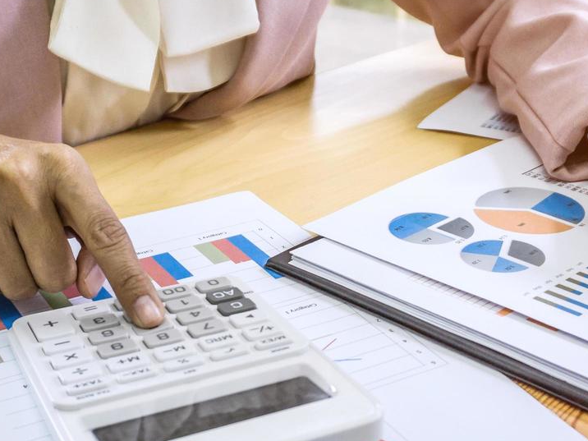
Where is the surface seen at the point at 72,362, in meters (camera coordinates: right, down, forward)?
(-0.10, 0.06, 0.42)

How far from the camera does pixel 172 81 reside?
74cm

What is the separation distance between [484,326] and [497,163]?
0.24 m

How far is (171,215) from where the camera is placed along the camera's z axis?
63cm

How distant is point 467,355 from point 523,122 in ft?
1.03

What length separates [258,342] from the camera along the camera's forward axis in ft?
1.42

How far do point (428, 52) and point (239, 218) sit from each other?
1.38ft

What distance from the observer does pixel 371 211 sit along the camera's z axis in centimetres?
59

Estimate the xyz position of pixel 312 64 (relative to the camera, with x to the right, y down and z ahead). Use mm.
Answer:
(18, -148, 898)

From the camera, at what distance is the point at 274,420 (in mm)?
374

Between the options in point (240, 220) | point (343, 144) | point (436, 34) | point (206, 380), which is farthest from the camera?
point (436, 34)

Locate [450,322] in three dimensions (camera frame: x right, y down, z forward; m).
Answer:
(0.08, 0.05, 0.48)

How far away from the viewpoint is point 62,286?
52cm

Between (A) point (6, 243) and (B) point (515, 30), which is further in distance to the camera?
(B) point (515, 30)

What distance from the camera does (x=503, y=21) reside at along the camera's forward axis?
0.83 metres

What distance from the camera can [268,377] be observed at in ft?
1.35

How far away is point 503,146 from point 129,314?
367 millimetres

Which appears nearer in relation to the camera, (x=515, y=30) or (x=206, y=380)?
(x=206, y=380)

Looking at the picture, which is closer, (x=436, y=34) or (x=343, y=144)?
(x=343, y=144)

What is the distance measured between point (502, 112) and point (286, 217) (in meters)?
0.27

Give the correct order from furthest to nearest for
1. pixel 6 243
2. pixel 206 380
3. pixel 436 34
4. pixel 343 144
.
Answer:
1. pixel 436 34
2. pixel 343 144
3. pixel 6 243
4. pixel 206 380

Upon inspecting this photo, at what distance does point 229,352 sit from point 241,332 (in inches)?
0.8

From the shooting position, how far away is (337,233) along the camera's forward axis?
567 millimetres
